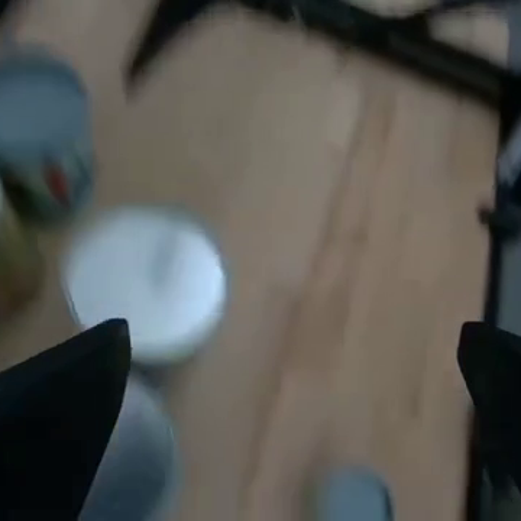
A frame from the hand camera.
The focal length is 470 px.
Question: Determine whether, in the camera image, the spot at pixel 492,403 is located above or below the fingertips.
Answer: In the camera image, the spot at pixel 492,403 is below the fingertips.

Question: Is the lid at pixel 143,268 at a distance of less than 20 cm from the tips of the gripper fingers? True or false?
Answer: True

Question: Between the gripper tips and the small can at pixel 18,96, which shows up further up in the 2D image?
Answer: In the 2D image, the small can at pixel 18,96 appears further up.

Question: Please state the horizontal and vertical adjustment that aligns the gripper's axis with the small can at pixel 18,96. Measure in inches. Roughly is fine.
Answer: You'd move 6 in left and 2 in up.

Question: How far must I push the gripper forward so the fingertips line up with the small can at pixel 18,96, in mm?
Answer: 185 mm more.

